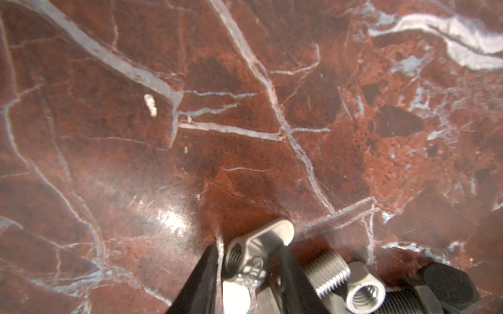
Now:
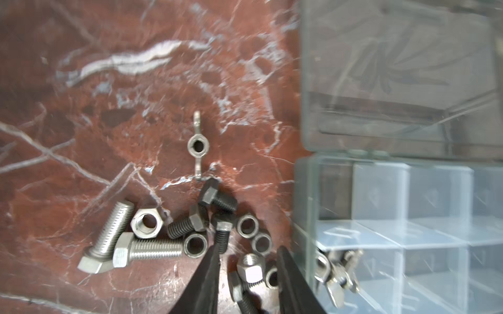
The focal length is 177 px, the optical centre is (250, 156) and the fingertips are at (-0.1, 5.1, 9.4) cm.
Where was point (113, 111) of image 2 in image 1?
[398, 112]
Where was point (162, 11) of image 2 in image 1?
out of view
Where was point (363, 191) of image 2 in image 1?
out of view
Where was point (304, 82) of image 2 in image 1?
out of view
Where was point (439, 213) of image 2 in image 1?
out of view
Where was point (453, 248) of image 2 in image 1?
out of view
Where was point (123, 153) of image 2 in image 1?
[372, 181]
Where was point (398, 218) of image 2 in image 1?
out of view
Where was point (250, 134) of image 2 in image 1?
out of view
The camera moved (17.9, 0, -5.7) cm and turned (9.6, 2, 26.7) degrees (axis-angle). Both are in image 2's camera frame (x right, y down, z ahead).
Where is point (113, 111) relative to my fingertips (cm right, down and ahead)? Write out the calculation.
In image 1: (398, 112)
Lens distortion: small
Without the rotation = (398, 112) rotated by (-9.6, -2, -26.7) degrees = (354, 87)
Disparity in x = 354 - 113 = 241 px
Pixels from centre = 354 - 250 = 104 px
Depth = (focal length * move right - pixels from centre * move ahead) / disparity = (177 * 17.9 - 104 * (-5.7)) / 241 = (3168.3 - (-592.8)) / 241 = 3761.1 / 241 = 15.6 cm
Right of the camera: about -12.1 cm
Down from the camera: about -3.7 cm
From the fingertips = (right, down, depth) - fingertips = (-12.1, -3.7, 15.6) - (-0.1, 5.1, 9.4) = (-12.0, -8.8, 6.2) cm
Is that point where the fingertips would close? no
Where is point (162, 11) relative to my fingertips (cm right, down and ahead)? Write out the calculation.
In image 1: out of view, so can't triangulate
Depth: about 16.2 cm
Right of the camera: about -8.1 cm
Down from the camera: about -12.4 cm
From the fingertips = (right, down, depth) - fingertips = (-8.1, -12.4, 16.2) - (-0.1, 5.1, 9.4) = (-8.0, -17.5, 6.8) cm
Is that point where the fingertips would close? no
